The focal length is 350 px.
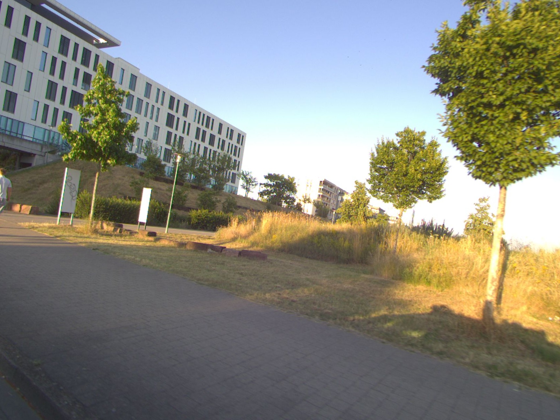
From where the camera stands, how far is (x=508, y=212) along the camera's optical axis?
5017 millimetres

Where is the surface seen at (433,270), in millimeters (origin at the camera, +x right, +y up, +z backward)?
(4129, -1558, -9059)

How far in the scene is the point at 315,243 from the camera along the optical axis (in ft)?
55.6

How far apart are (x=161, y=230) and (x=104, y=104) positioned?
30.9 ft

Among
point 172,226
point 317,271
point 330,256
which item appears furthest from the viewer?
point 172,226

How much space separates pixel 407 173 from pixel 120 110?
11.2 m

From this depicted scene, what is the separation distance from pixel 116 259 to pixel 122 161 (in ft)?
19.7

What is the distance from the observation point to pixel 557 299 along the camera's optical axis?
22.8 feet

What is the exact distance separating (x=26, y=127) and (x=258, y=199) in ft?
134

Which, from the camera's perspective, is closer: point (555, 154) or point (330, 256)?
point (555, 154)

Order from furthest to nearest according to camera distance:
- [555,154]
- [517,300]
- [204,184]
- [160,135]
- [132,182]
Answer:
[160,135] > [204,184] > [132,182] > [517,300] > [555,154]

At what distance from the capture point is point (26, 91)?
50381 mm

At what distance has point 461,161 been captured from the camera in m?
5.45

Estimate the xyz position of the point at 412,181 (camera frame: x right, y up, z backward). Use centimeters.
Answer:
(519, 108, -1334)

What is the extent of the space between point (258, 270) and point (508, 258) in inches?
257

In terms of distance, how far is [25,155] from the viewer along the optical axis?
42.8 meters

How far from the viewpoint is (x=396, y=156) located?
44.5 feet

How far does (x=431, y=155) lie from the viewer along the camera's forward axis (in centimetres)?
1319

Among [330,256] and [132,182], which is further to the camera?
[132,182]

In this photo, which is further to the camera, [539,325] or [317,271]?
[317,271]

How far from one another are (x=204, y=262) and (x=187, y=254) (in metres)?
1.34

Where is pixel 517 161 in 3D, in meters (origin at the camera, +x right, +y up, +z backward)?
(3.39, 0.67, -4.79)

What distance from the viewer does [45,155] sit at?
1669 inches
